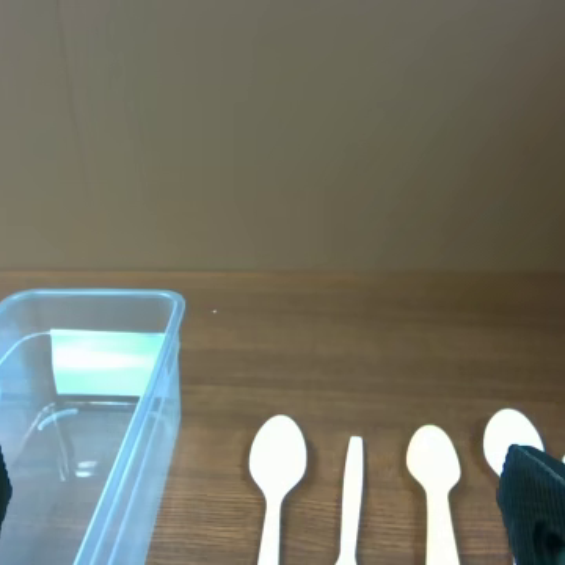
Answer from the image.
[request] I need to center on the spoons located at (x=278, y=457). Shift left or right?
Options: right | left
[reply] right
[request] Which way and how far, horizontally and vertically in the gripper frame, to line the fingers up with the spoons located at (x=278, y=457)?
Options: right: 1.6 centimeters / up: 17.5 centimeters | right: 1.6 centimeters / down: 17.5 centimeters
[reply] right: 1.6 centimeters / down: 17.5 centimeters
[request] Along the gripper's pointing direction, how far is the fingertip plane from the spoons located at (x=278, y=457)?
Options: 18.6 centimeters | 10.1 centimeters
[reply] 18.6 centimeters
